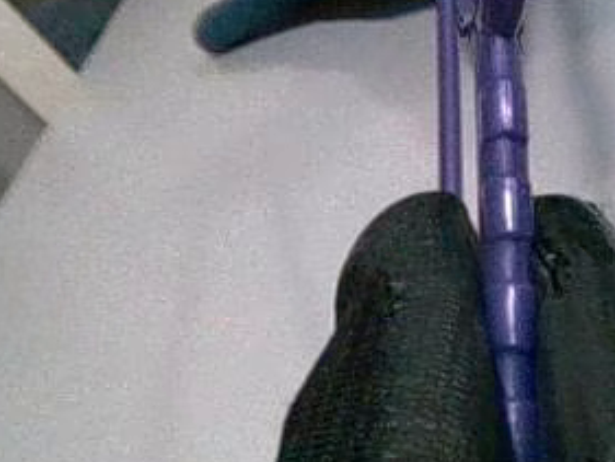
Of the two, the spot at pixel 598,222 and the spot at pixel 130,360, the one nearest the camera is the spot at pixel 598,222.
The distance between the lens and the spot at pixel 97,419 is 28.8 cm.
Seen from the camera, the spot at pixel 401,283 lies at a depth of 7.3 cm.
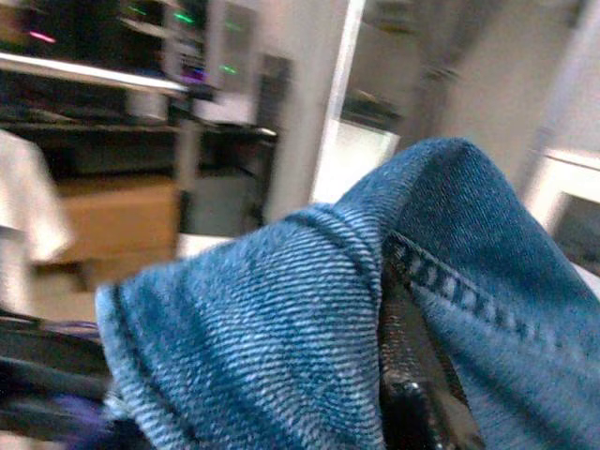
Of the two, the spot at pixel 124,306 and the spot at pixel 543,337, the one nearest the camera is the spot at pixel 124,306.
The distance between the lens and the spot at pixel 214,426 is 5.9 cm.
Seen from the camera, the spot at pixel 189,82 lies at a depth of 66.3 cm.
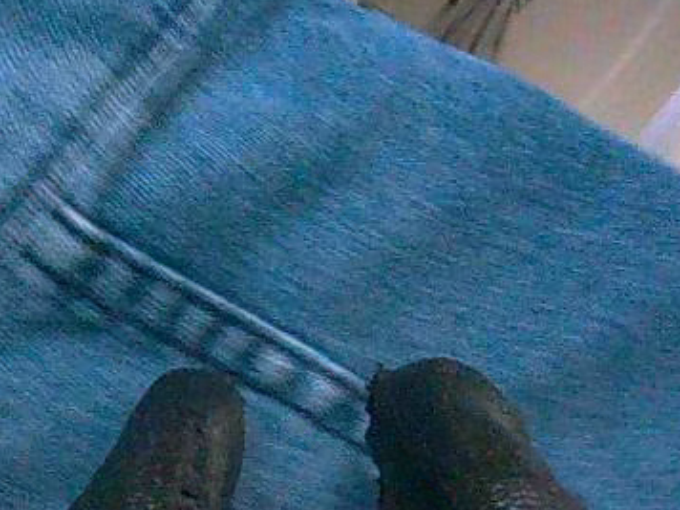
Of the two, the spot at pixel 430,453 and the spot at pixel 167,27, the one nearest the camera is the spot at pixel 430,453.
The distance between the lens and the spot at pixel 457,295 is 12.4 cm.
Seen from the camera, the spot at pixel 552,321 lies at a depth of 12.5 cm.
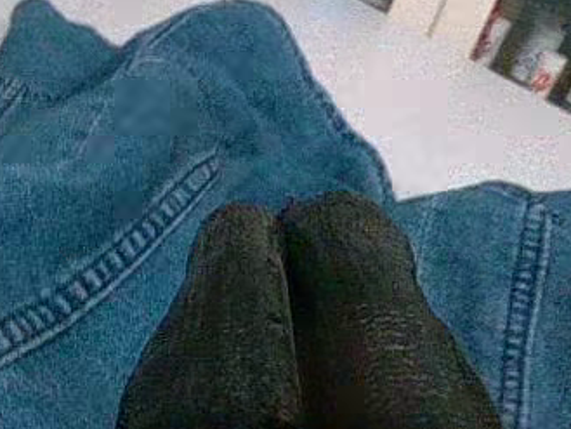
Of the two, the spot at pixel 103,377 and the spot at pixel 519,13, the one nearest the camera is the spot at pixel 103,377.
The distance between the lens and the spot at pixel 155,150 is 24.6 cm.
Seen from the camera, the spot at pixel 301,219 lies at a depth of 9.3 cm.
